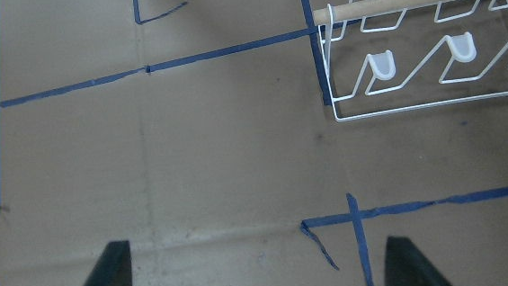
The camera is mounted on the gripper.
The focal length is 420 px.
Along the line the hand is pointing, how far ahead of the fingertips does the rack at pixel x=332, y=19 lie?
About 21.8 centimetres.
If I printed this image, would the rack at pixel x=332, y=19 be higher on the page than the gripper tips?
Yes.
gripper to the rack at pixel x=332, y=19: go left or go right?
Right.
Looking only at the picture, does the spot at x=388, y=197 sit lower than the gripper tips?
No.
